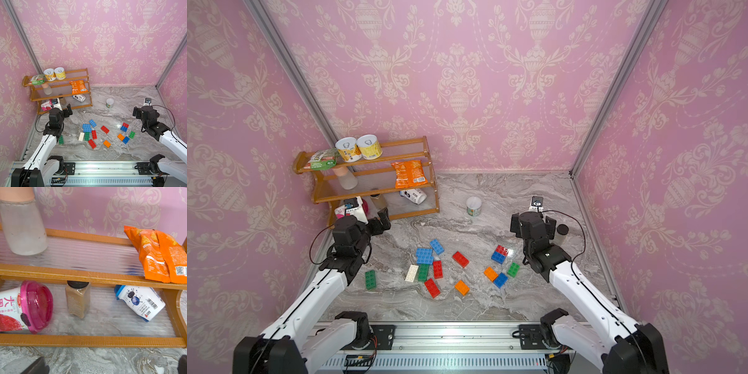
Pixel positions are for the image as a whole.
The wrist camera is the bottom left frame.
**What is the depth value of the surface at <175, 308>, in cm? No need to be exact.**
roughly 33 cm

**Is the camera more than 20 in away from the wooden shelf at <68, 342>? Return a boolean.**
false

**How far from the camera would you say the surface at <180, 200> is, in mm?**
roughly 365 mm

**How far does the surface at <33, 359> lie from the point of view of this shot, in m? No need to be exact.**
roughly 0.27 m

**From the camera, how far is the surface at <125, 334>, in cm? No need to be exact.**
roughly 32 cm

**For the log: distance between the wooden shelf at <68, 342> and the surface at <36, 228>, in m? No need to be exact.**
roughly 0.21 m

